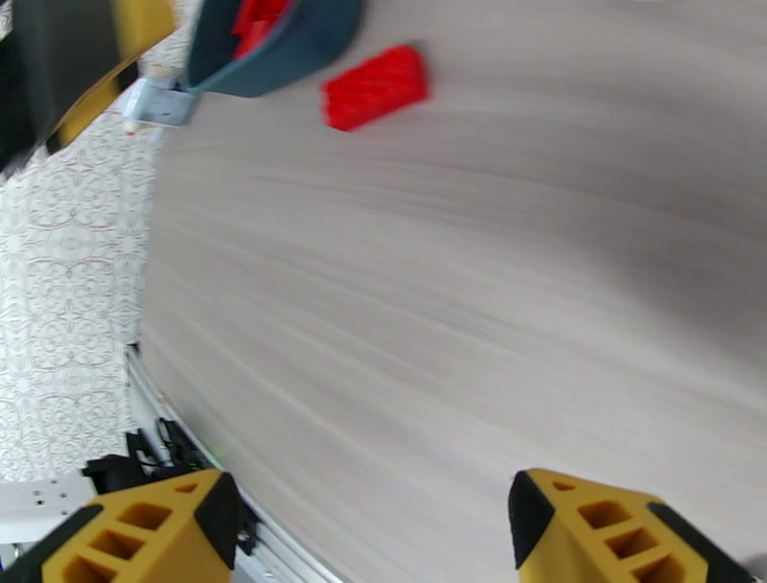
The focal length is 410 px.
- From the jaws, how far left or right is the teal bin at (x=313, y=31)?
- 4.4 cm to the left.
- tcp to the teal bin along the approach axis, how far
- Roughly 19.6 cm.
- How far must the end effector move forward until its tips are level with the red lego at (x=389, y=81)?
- Roughly 16.8 cm.
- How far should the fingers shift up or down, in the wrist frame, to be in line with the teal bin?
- 13.4 cm up.
